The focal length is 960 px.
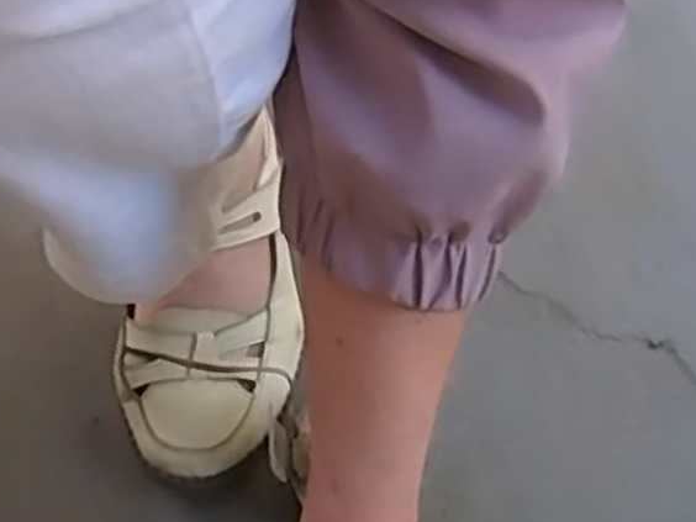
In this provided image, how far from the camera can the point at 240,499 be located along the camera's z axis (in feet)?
1.760

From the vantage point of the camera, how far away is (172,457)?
521 millimetres

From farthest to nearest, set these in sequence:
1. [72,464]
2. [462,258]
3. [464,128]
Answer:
[72,464] → [462,258] → [464,128]

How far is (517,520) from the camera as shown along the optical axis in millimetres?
538

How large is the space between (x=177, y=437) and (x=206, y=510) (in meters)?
0.048

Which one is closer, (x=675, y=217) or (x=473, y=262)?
(x=473, y=262)

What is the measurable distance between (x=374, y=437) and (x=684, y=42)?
443 mm

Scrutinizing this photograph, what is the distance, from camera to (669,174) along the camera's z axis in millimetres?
617

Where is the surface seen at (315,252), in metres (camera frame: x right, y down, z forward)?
(-0.011, -0.003, 0.341)

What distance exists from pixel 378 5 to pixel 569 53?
64mm

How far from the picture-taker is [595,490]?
549mm

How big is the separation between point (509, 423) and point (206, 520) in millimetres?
185

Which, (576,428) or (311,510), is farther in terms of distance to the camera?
(576,428)

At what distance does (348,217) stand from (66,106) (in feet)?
0.422

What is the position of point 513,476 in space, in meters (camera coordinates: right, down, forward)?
(0.098, 0.128, 0.551)

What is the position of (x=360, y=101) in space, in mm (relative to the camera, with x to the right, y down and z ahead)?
(5, -49, 308)

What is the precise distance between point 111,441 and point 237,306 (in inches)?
4.32

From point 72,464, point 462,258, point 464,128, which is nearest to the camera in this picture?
point 464,128

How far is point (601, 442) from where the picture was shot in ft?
1.842

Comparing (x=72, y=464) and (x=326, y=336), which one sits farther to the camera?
(x=72, y=464)

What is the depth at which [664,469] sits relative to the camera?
1.815 feet

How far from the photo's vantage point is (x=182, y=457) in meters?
0.518

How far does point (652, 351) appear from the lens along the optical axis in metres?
0.579
